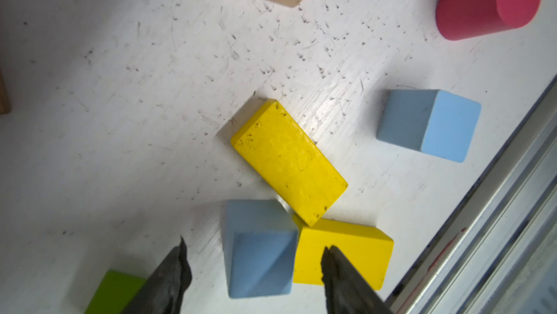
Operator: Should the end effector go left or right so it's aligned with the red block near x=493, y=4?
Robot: right
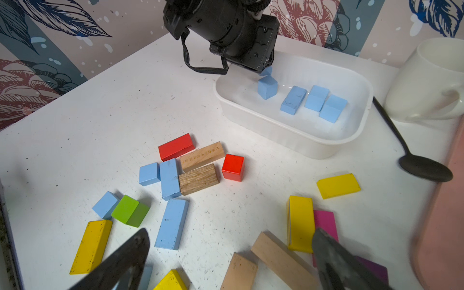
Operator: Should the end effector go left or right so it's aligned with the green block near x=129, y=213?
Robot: left
